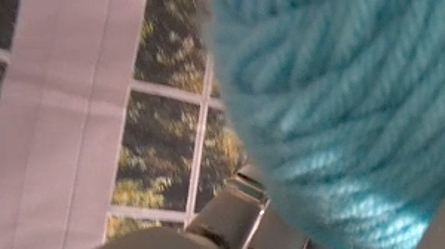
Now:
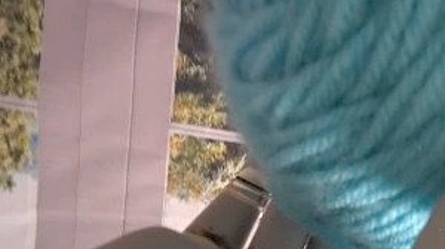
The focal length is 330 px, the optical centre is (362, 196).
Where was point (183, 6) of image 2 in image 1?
[128, 111]
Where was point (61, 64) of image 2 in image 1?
[6, 159]
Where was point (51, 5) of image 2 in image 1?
[3, 110]
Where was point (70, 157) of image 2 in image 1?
[3, 242]
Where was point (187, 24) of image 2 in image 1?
[131, 124]
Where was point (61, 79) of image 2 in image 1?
[4, 172]
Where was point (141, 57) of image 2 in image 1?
[86, 151]
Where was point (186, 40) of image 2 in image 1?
[129, 137]
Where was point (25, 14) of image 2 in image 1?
out of view
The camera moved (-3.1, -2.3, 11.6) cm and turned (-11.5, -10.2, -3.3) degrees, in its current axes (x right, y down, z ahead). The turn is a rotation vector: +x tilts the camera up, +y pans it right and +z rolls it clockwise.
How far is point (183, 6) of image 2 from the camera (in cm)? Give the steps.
Match in image 1: (128, 111)
Lens distortion: small, but non-square pixels can throw off triangulation
Depth by eye ~ 45.9 cm
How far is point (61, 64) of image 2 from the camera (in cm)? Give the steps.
Match in image 1: (6, 159)
Lens distortion: small, but non-square pixels can throw off triangulation
Depth by eye ~ 42.9 cm
